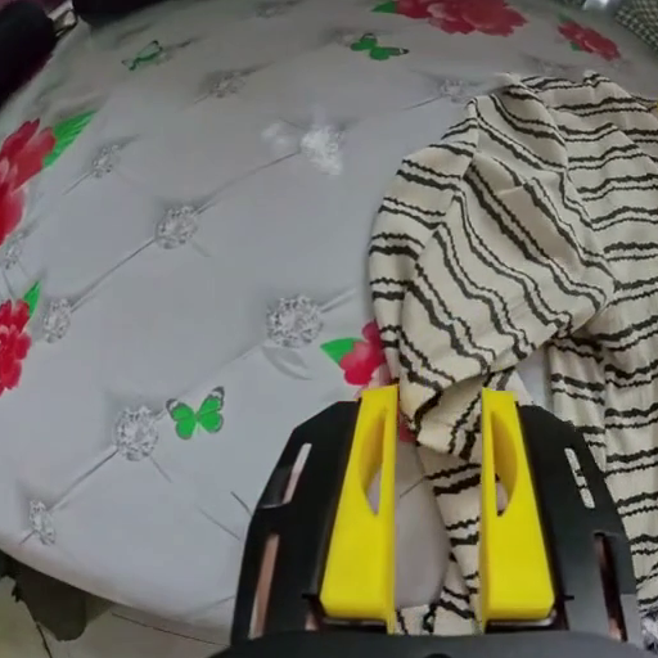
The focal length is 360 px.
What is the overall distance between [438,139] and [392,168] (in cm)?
4.4

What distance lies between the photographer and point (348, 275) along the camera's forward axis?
21.8 cm

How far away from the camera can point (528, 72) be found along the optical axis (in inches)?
10.07

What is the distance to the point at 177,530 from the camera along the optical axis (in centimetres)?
18.8

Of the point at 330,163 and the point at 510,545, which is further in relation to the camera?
the point at 330,163

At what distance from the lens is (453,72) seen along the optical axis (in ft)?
0.855

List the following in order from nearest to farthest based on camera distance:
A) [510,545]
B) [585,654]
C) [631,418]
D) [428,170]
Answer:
[585,654]
[510,545]
[631,418]
[428,170]

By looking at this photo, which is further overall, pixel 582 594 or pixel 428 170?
pixel 428 170

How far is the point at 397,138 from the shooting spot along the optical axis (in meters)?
0.243

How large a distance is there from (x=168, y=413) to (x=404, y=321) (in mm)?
147

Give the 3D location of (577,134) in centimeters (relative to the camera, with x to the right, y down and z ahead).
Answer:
(17.9, -16.5, 22.1)

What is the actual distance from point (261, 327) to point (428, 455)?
0.119m

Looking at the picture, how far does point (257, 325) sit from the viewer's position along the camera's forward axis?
216 millimetres

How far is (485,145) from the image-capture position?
0.230 metres

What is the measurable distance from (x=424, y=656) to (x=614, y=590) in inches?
1.64

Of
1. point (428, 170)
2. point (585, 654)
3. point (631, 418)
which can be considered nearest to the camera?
point (585, 654)

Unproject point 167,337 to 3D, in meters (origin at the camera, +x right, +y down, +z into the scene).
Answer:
(-0.101, 0.002, 0.223)

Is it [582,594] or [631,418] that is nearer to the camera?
[582,594]

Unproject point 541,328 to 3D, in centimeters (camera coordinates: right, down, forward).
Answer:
(12.1, -0.4, 18.5)

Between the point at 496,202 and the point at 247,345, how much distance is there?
18.0 cm

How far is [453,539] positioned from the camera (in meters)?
0.159

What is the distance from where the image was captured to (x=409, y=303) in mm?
199

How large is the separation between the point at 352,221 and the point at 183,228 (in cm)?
11.5
